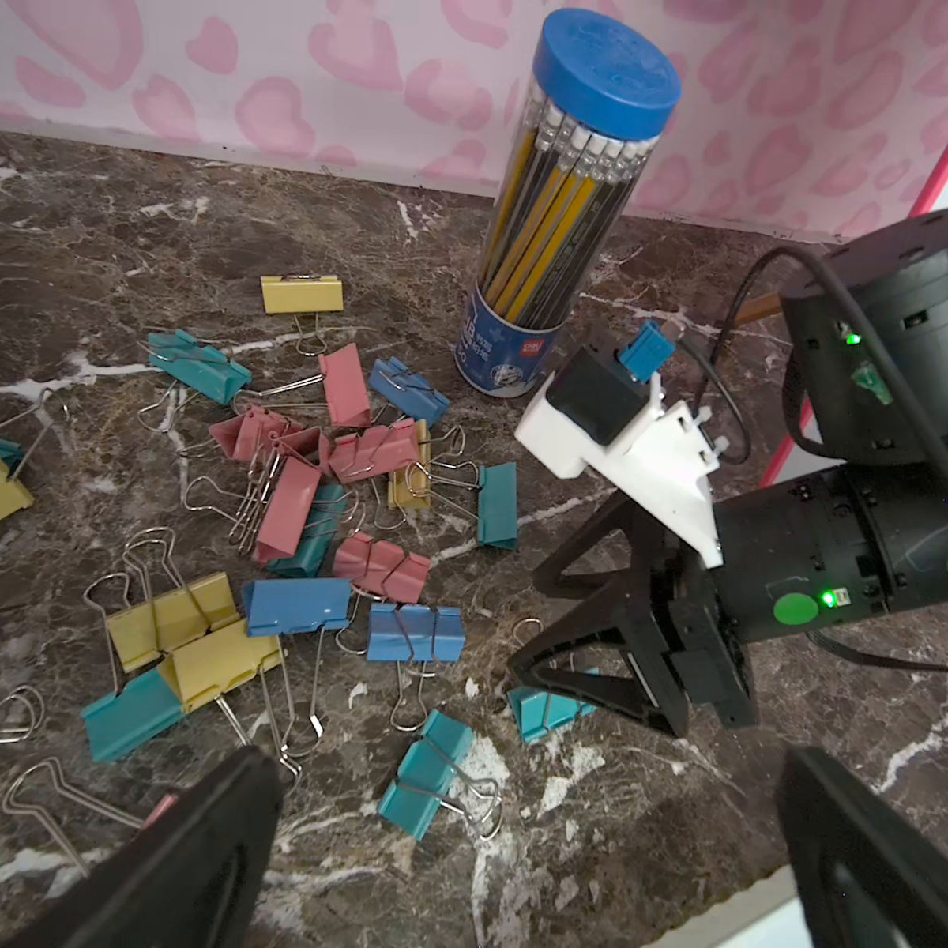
When a scanner sweeps this picture from top to bottom, does it reach the pink clip located at (x=348, y=403) earlier than the teal binder clip located at (x=416, y=795)?
A) no B) yes

B

If this photo were turned upside down, which would then appear higher in it: the pink clip located at (x=348, y=403) or the teal binder clip located at (x=416, y=795)?
A) the pink clip B) the teal binder clip

B

